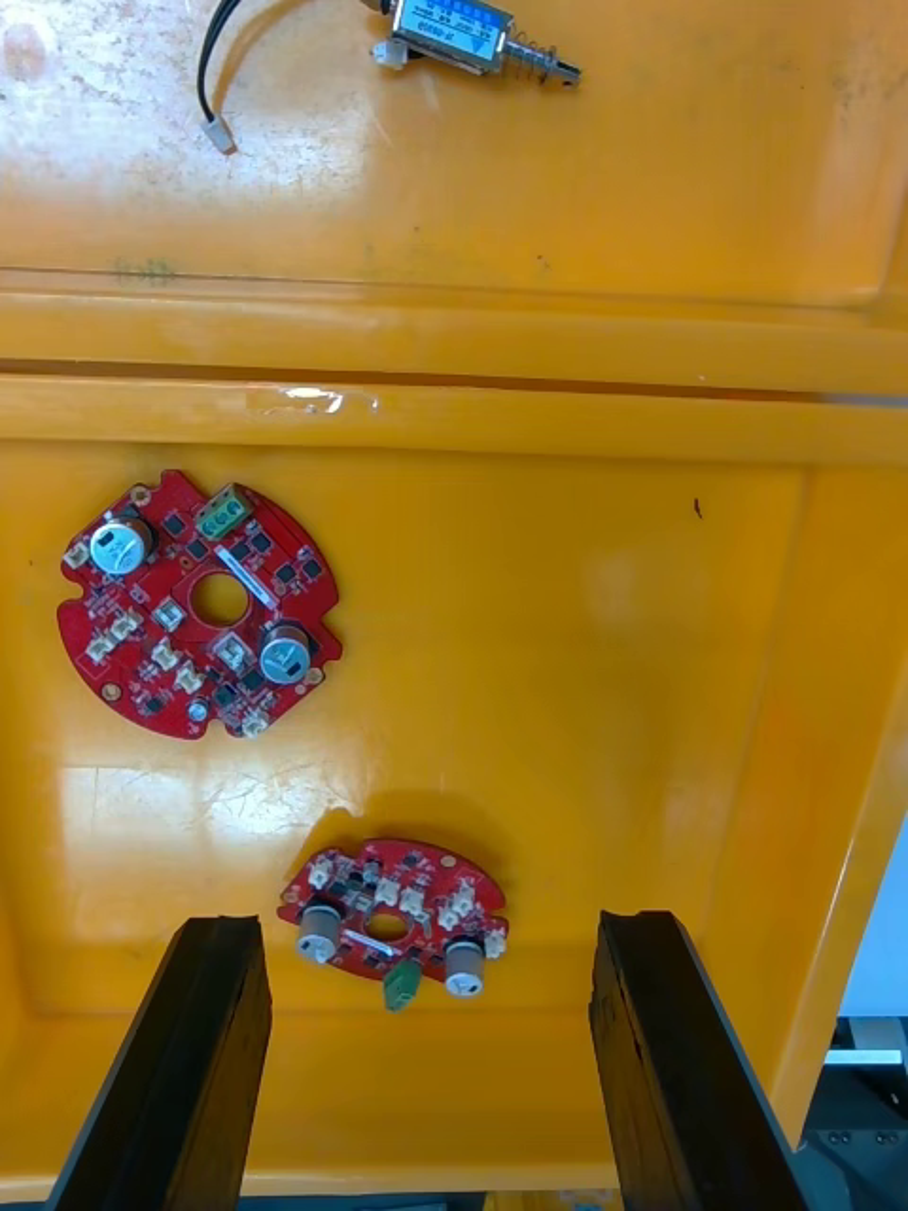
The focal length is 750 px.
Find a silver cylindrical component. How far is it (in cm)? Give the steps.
Location: (464, 965)
Opposite edges: (464, 941), (464, 996)
Size in pixels = 996 - 941 = 55 px
True size ≈ 2.2 cm
Depth = focal length · true size / size in pixels = 750 · 2.2 / 55 = 30.0 cm
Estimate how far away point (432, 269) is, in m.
0.225
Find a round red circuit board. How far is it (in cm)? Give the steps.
Location: (146, 646)
Opposite edges: (111, 505), (284, 713)
Size in pixels = √((284 - 111)² + (713 - 505)²) = 271 px
True size ≈ 9.1 cm
Depth = focal length · true size / size in pixels = 750 · 9.1 / 271 = 25.2 cm
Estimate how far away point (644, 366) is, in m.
0.175
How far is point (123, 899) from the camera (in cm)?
30.7
